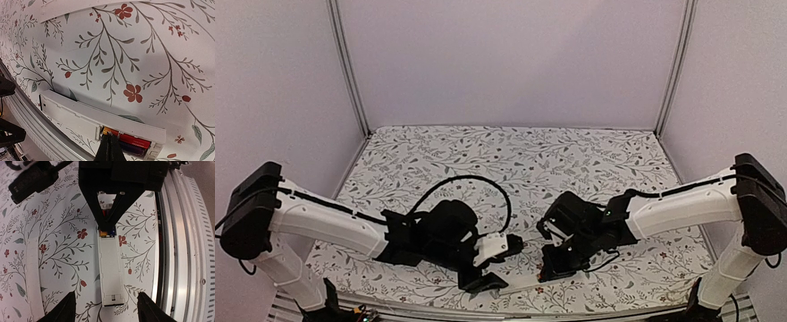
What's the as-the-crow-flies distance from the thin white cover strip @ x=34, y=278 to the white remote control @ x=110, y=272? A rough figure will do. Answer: 0.13 m
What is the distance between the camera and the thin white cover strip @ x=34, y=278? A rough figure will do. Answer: 0.16 m
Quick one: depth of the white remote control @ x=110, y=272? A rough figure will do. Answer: 0.14 m
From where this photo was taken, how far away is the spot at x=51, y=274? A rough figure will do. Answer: 0.16 m
